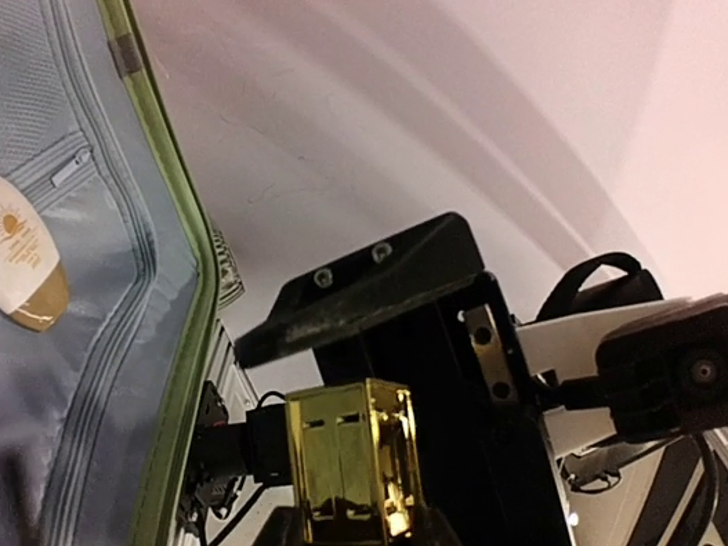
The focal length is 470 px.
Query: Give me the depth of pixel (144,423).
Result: approximately 9.9 inches
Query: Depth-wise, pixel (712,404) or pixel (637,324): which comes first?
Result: pixel (712,404)
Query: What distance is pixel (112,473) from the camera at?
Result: approximately 8.4 inches
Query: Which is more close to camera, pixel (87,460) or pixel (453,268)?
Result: pixel (453,268)
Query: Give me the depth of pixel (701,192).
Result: approximately 24.7 inches
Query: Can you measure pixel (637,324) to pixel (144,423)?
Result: approximately 10.3 inches
